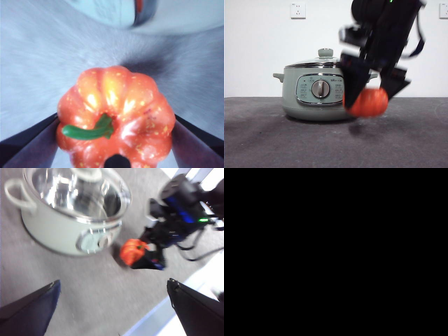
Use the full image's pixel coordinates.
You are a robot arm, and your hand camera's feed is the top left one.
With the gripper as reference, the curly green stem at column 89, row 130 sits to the left.
